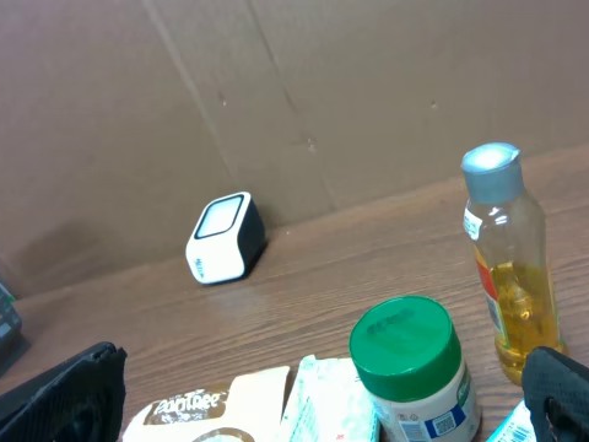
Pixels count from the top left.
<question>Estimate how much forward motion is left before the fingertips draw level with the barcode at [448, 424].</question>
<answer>Roughly 3.6 in.</answer>
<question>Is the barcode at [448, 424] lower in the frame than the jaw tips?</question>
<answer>Yes.</answer>
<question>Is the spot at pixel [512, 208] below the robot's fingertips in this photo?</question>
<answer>No.</answer>
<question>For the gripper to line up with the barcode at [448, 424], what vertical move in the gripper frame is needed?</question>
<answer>5.3 in down.</answer>
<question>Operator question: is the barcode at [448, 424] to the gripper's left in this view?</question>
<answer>No.</answer>
